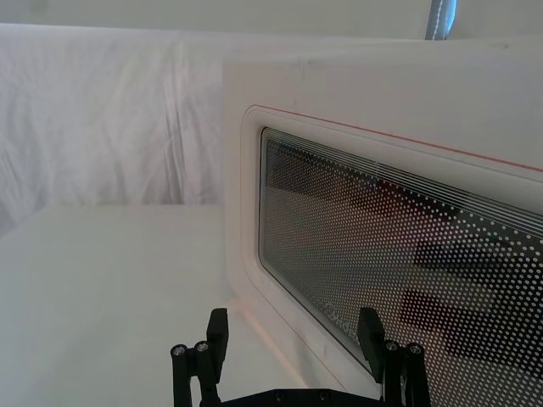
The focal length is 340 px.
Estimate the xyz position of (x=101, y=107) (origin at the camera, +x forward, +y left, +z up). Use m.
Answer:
(0.622, 0.322, 0.180)

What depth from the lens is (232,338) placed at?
1.069 feet

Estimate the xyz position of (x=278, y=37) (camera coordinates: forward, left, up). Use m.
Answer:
(0.622, -0.008, 0.309)

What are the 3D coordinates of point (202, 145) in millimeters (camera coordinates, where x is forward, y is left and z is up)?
(665, 142, 116)

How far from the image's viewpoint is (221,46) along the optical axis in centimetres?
60.9

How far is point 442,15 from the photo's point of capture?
0.85 m

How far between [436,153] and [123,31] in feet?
2.03

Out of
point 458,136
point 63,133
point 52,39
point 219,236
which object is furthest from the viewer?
point 63,133

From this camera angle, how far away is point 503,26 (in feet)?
2.90

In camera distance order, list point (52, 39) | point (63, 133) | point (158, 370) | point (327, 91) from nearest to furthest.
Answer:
point (327, 91) → point (158, 370) → point (52, 39) → point (63, 133)

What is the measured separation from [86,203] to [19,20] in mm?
455

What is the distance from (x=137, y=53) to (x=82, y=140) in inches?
7.70

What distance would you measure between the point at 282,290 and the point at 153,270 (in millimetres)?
220

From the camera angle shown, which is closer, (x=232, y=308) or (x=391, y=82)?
(x=391, y=82)

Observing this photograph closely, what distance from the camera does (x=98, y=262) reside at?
0.45 meters

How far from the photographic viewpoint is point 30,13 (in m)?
0.75

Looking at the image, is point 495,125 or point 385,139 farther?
point 385,139

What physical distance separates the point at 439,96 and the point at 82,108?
645 mm

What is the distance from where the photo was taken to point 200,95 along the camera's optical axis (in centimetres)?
63.2

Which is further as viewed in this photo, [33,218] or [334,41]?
[334,41]

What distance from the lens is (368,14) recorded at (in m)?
0.84

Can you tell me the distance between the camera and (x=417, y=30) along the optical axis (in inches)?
33.90

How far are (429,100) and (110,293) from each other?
380 mm
